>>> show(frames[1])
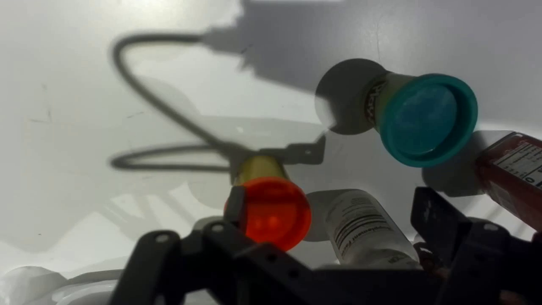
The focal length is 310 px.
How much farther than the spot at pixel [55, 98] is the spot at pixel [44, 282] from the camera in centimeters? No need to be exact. 5
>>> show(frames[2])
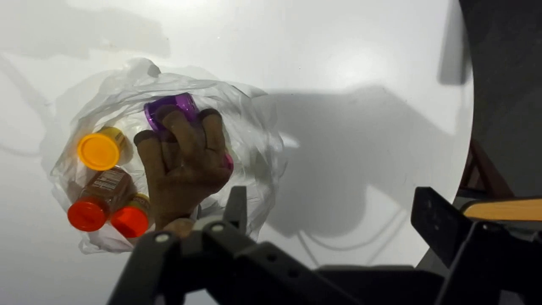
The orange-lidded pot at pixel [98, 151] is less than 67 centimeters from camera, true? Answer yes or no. Yes.
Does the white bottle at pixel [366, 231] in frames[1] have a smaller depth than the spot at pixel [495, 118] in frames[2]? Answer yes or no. Yes.
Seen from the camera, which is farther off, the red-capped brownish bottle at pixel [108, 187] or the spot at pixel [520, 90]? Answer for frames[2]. spot at pixel [520, 90]
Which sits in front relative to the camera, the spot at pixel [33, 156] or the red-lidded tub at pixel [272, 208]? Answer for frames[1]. red-lidded tub at pixel [272, 208]
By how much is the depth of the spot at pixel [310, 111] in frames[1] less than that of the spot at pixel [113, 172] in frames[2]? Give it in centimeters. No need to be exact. 24
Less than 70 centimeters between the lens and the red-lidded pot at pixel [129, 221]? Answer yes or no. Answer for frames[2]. Yes.
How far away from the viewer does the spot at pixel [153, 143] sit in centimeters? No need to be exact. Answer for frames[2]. 38
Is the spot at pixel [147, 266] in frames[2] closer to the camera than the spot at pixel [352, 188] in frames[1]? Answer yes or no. Yes.
